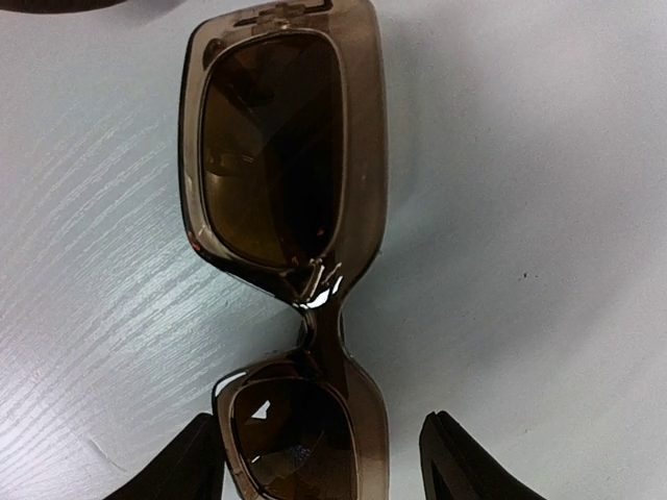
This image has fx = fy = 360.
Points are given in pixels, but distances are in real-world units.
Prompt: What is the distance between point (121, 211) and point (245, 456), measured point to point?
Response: Around 0.076 m.

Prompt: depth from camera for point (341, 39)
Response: Around 0.072 m.

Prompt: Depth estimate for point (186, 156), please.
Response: Around 0.074 m.

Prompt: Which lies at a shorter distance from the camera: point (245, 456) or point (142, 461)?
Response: Point (245, 456).

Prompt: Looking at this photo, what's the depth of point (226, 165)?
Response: Around 0.074 m.

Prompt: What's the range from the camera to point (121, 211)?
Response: Around 0.091 m.

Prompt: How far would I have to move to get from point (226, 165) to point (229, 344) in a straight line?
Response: Around 0.053 m.

